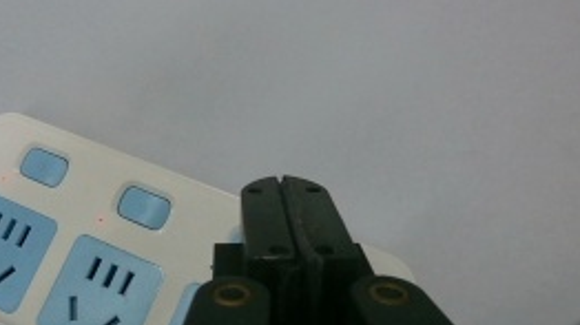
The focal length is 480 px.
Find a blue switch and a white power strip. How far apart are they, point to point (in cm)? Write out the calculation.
Blue switch: at (142, 206), depth ≈ 16.7 cm
White power strip: at (74, 233), depth ≈ 16.7 cm
Gap in the image plane ≈ 2.6 cm
Depth gap = 16.7 - 16.7 = 0.0 cm
Straight-line distance = √(gap in the image plane² + depth gap²) = √(2.6² + 0.0²) = 2.6 cm
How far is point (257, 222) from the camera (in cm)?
9.4
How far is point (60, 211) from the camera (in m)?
0.170
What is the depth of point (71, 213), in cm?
16.9
